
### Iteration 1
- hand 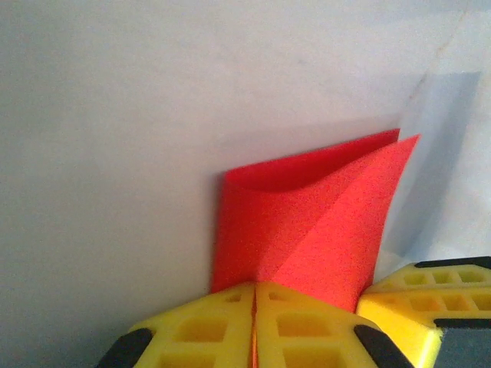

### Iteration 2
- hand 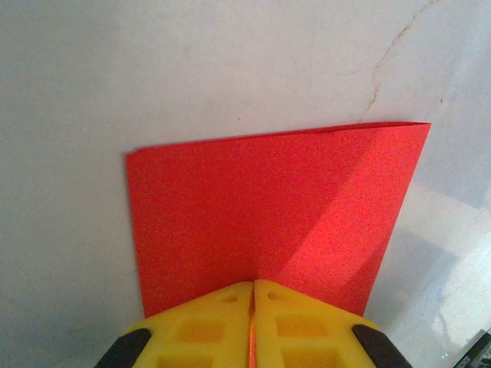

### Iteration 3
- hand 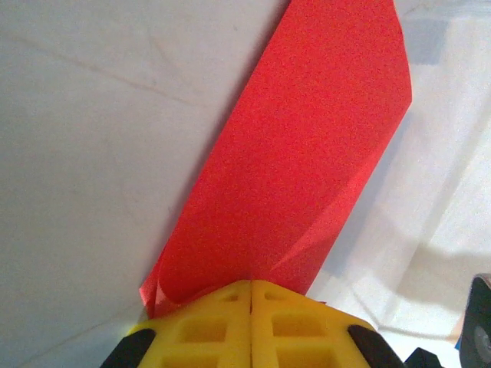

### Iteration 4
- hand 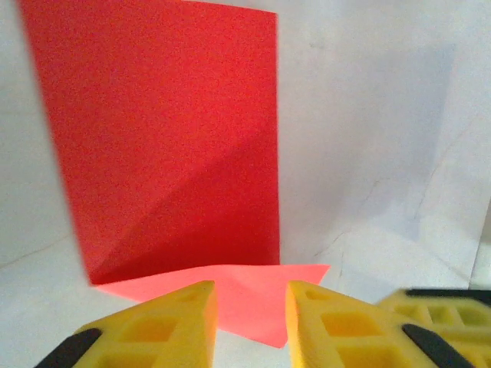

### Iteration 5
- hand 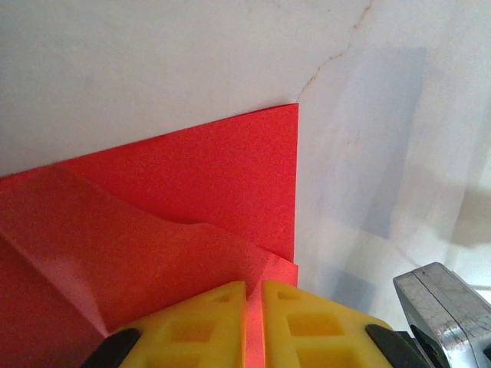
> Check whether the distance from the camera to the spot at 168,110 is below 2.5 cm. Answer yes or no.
No.
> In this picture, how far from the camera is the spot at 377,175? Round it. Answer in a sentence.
The camera is separated from the spot at 377,175 by 17 cm.
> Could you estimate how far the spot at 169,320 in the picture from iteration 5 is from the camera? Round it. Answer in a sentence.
The camera is separated from the spot at 169,320 in the picture from iteration 5 by 7 cm.
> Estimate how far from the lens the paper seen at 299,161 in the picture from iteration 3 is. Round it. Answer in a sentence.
The paper seen at 299,161 in the picture from iteration 3 appears at a camera distance of 9 cm.
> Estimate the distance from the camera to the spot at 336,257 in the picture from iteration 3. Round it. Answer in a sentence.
Measured from the camera, the spot at 336,257 in the picture from iteration 3 is 17 cm away.
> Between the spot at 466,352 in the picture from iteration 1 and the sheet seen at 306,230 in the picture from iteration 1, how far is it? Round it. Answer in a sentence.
The straight-line distance between the sheet seen at 306,230 in the picture from iteration 1 and the spot at 466,352 in the picture from iteration 1 is 8 cm.
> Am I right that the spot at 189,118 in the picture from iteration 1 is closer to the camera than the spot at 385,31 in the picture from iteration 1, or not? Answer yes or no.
Yes.
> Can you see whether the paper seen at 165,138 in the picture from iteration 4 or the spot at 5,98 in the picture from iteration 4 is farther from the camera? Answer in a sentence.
Of the paper seen at 165,138 in the picture from iteration 4 and the spot at 5,98 in the picture from iteration 4, the one farther from the camera is the paper seen at 165,138 in the picture from iteration 4.
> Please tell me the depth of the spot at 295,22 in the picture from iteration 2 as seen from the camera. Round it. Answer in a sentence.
As far as I can tell, the spot at 295,22 in the picture from iteration 2 is 6 cm from the camera.
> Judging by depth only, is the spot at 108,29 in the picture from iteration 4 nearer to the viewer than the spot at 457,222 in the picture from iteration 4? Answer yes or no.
Yes.
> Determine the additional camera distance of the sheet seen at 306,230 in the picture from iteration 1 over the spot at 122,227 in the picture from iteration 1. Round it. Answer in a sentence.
From the viewpoint, the sheet seen at 306,230 in the picture from iteration 1 is farther than the spot at 122,227 in the picture from iteration 1 by approximately 4 cm.
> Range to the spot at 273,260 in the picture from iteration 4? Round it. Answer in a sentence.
From the lens, the spot at 273,260 in the picture from iteration 4 is about 18 cm away.
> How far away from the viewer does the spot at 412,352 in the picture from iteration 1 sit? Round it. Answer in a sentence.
The spot at 412,352 in the picture from iteration 1 lies at roughly 12 cm from the camera.
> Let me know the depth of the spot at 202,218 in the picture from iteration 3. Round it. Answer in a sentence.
The picture puts the spot at 202,218 in the picture from iteration 3 at a depth of 7 cm.
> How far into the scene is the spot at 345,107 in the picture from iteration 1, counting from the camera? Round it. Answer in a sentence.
The z-distance from the camera to the spot at 345,107 in the picture from iteration 1 is 10 cm.
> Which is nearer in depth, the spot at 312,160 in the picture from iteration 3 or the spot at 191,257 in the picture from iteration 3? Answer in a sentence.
Looking at the spot at 312,160 in the picture from iteration 3 and the spot at 191,257 in the picture from iteration 3, what sits nearer the lens is the spot at 191,257 in the picture from iteration 3.
